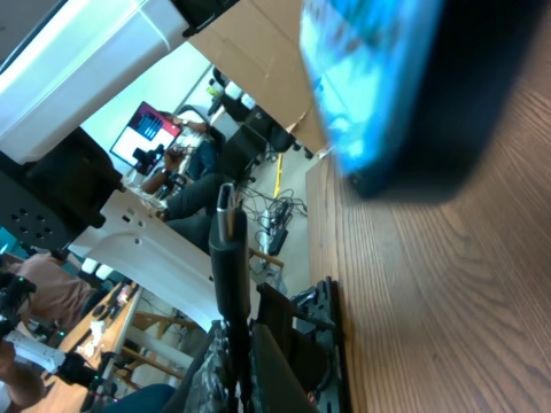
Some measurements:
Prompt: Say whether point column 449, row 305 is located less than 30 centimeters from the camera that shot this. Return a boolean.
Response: False

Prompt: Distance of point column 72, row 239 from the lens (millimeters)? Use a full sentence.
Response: Point column 72, row 239 has a depth from the camera of 306 millimeters.

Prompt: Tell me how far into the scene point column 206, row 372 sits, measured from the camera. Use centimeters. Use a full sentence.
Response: The camera is separated from point column 206, row 372 by 6.5 centimeters.

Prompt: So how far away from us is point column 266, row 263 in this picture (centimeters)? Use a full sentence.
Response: The camera sees point column 266, row 263 at a depth of 247.9 centimeters.

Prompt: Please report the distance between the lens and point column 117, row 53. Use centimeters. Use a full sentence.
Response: Relative to the camera, point column 117, row 53 sits at a depth of 21.1 centimeters.

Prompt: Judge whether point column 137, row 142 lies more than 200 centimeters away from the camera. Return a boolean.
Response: True

